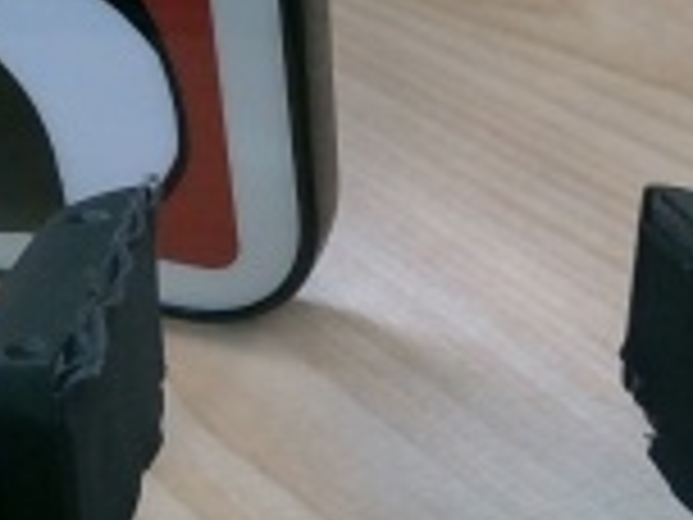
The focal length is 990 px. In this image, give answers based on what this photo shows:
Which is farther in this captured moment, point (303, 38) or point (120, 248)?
point (303, 38)

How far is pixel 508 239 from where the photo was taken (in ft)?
0.590

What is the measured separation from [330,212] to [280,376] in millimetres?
30

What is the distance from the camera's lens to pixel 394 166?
0.191m

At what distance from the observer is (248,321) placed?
17.8 centimetres

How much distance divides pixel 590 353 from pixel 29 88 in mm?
102

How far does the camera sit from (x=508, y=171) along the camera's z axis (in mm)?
186

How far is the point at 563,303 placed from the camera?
0.172 meters

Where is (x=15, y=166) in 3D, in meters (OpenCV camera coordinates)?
(-0.057, -0.016, 0.168)

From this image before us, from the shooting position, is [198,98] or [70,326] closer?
[70,326]

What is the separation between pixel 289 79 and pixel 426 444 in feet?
0.207

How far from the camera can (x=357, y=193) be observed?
18.9cm

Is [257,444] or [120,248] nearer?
[120,248]

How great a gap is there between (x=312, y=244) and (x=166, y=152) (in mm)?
28

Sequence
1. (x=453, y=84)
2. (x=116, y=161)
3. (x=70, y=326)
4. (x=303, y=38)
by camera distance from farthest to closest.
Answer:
(x=453, y=84) → (x=116, y=161) → (x=303, y=38) → (x=70, y=326)

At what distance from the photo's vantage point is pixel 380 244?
182 mm

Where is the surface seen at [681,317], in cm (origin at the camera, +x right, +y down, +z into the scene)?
(3.0, 0.5, 9.0)

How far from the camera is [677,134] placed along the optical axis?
18.6 cm

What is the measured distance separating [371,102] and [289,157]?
51 mm

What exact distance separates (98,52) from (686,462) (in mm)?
103

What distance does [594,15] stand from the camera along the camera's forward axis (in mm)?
202

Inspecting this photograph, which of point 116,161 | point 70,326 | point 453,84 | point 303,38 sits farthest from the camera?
point 453,84

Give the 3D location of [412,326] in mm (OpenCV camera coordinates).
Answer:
(11, 11, 174)
